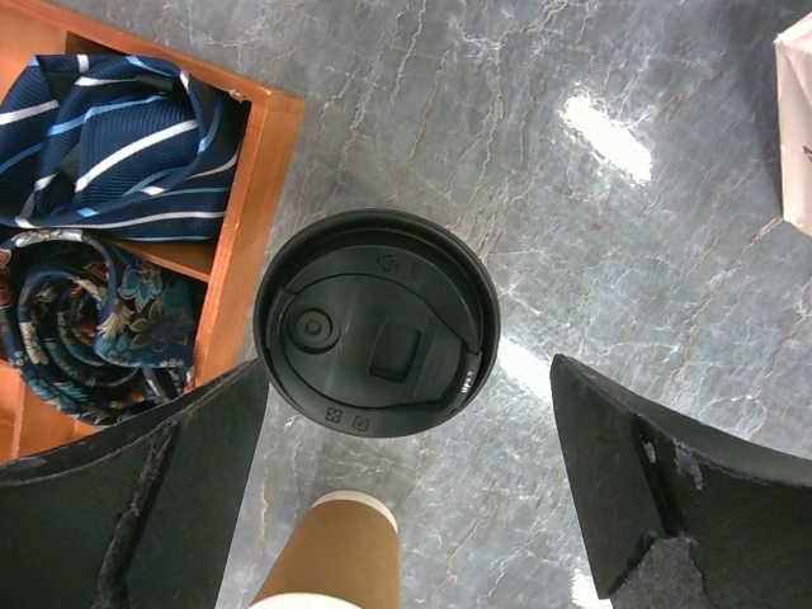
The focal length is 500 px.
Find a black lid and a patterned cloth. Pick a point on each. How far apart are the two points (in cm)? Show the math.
Black lid: pixel (376, 316), depth ≈ 16.6 cm
Patterned cloth: pixel (119, 146), depth ≈ 19.2 cm
Difference in the image plane ≈ 12.1 cm
Depth difference = 19.2 - 16.6 = 2.6 cm
Total distance = √(difference in the image plane² + depth difference²) = √(12.1² + 2.6²) = 12.4 cm
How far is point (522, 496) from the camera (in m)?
0.308
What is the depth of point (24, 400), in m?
0.261
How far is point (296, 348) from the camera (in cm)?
17.1
